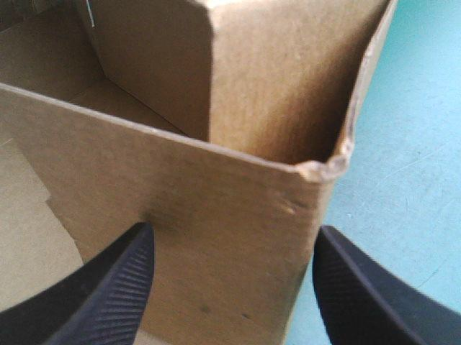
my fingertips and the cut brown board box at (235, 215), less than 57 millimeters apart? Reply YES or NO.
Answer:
YES.
